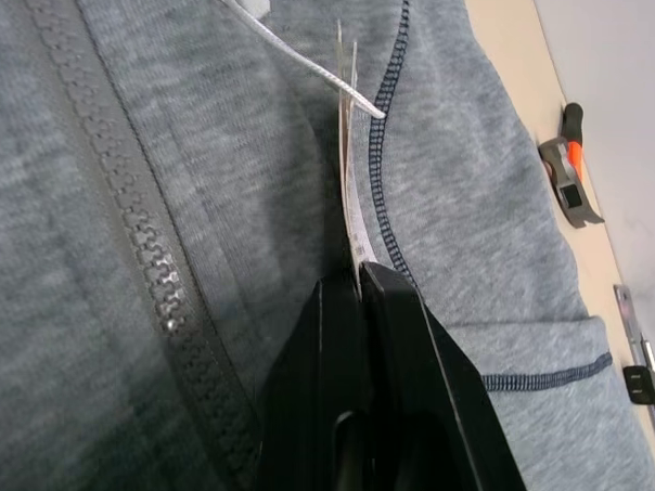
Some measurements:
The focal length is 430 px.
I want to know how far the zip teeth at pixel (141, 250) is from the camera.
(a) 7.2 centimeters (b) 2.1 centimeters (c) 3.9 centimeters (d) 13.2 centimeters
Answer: a
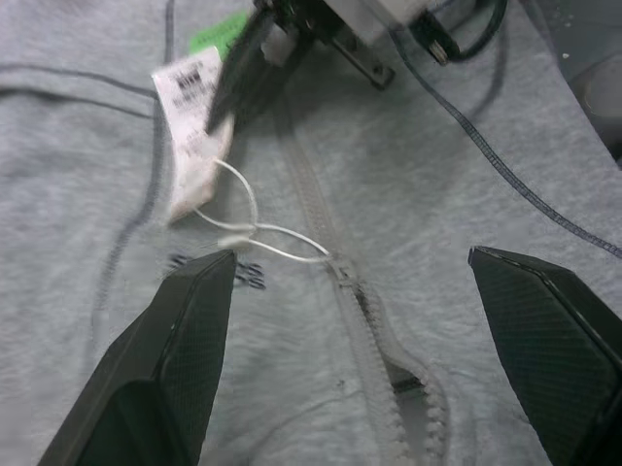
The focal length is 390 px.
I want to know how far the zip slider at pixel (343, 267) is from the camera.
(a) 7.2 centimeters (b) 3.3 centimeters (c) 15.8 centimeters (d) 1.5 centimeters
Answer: c
